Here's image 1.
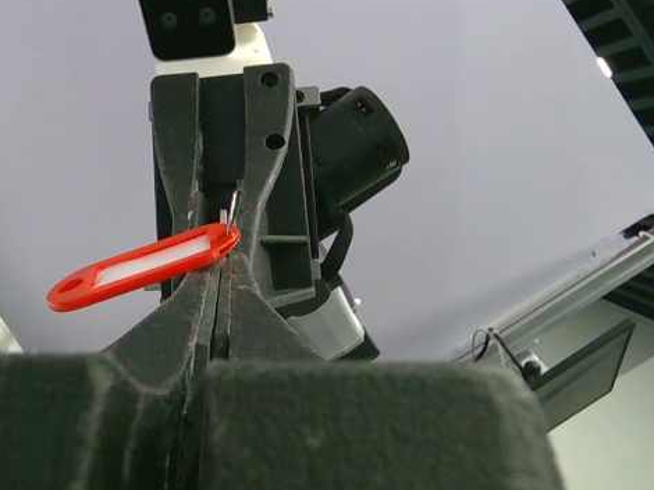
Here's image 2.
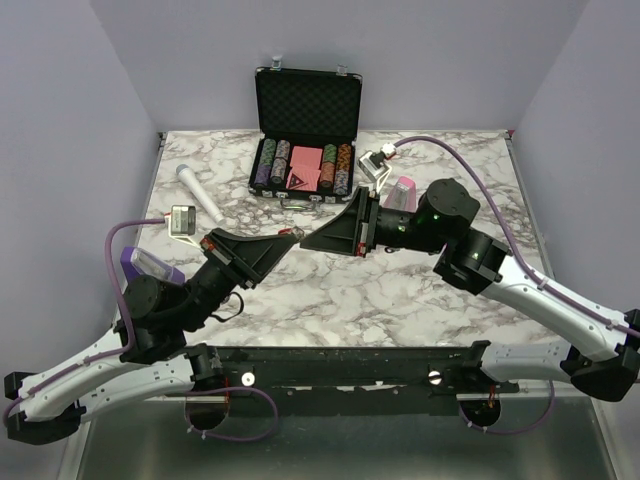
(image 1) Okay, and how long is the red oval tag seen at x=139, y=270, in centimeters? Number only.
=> 4.8
